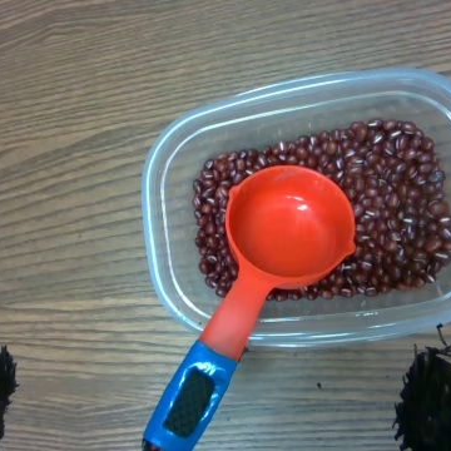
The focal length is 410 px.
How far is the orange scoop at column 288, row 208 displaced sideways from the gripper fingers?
Right 4.0 cm.
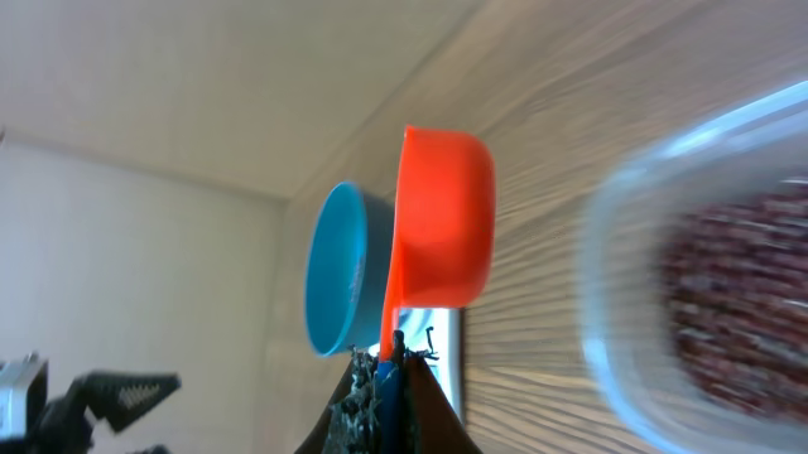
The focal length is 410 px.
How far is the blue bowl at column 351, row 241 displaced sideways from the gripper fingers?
Left 5.9 cm.
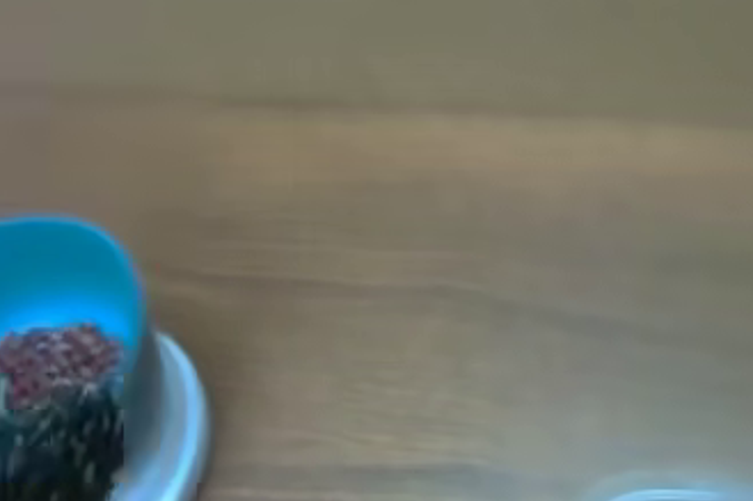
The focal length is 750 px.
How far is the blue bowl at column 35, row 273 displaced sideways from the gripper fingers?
Left 23.4 cm.
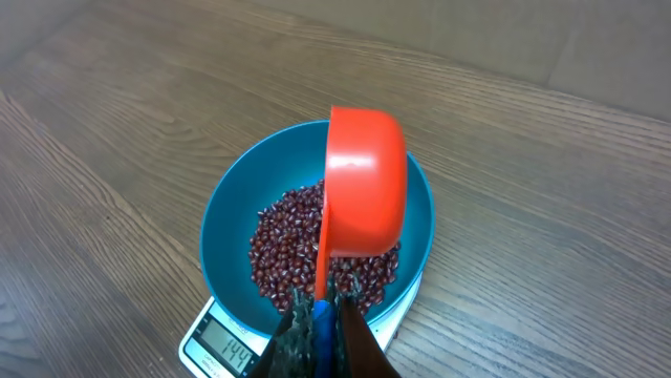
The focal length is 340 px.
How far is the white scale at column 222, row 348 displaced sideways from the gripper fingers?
Left 9.5 cm.
